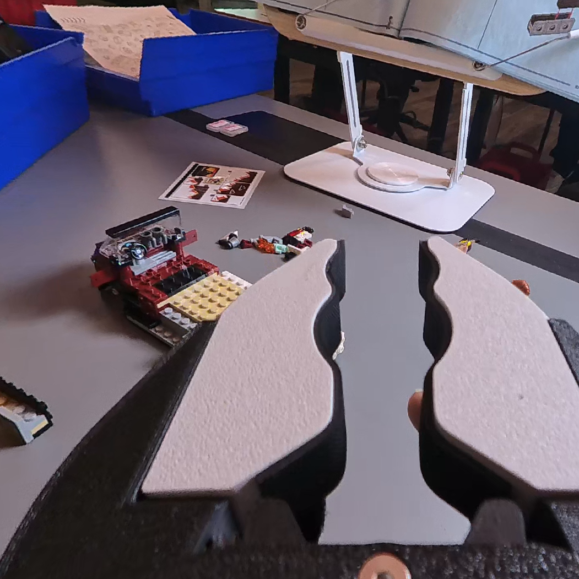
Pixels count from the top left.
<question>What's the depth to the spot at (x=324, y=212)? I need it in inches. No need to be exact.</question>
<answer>18 in.</answer>
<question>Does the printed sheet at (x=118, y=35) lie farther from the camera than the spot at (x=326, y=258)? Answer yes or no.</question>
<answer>Yes.</answer>
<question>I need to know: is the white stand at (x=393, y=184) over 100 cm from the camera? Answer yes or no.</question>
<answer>No.</answer>
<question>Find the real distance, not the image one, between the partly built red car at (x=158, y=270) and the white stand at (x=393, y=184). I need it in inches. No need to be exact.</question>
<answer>11 in.</answer>
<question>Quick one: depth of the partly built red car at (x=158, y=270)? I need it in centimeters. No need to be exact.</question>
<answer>33 cm.</answer>
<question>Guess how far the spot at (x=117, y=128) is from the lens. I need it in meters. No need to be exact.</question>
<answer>0.63 m.</answer>
